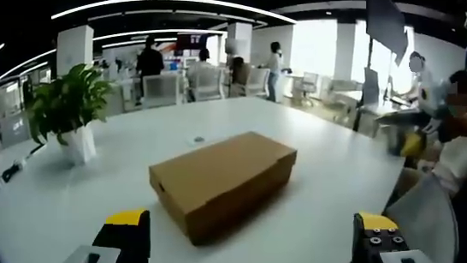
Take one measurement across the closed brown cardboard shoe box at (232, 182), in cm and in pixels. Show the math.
Real size ≈ 17.3 cm
Endpoints: (208, 145), (251, 211)
Size in pixels = √((251 - 208)² + (211 - 145)²) = 79 px
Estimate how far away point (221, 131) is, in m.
0.747
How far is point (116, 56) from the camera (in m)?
4.727
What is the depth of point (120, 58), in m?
4.818
